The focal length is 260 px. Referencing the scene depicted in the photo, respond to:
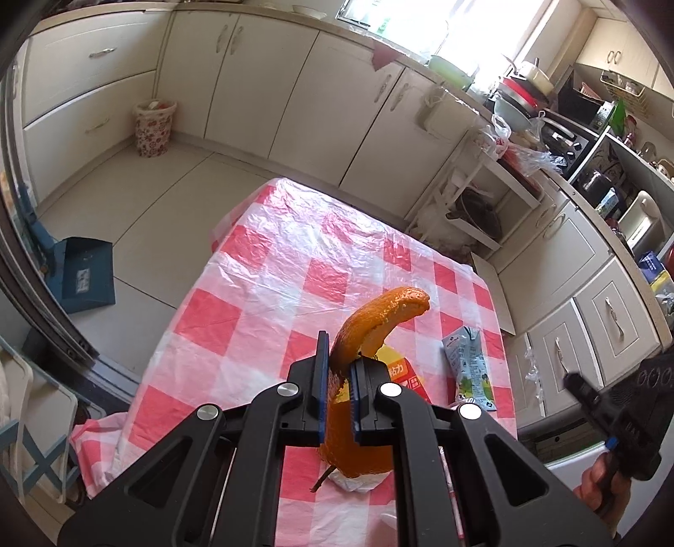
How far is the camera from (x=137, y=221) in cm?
71.1

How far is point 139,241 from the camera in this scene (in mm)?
674

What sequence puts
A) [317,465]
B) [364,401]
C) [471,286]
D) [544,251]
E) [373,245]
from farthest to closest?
[544,251], [471,286], [373,245], [317,465], [364,401]

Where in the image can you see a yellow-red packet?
[401, 375]

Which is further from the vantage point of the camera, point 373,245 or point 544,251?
point 544,251

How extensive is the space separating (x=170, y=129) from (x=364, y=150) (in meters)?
0.956

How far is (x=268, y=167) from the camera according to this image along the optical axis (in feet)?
3.807

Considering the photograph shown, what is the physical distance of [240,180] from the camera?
3.506ft

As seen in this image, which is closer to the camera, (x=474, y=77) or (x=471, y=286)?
(x=471, y=286)

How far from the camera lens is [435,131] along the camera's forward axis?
0.832 m

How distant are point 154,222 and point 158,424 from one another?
2.741 ft

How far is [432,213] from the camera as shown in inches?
39.53

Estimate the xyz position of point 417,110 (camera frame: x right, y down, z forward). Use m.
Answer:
(0.332, -0.658, 0.867)

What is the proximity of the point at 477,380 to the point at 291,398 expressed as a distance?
1.008 feet

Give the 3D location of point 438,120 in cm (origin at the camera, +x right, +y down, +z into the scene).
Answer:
(38.2, -56.5, 79.0)

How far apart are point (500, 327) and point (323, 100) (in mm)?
1097

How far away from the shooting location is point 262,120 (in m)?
0.985

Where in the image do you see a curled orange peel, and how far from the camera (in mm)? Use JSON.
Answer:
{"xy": [378, 319], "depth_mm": 97}

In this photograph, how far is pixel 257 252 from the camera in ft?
1.007

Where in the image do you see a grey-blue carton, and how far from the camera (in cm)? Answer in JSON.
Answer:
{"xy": [467, 365], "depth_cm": 28.9}
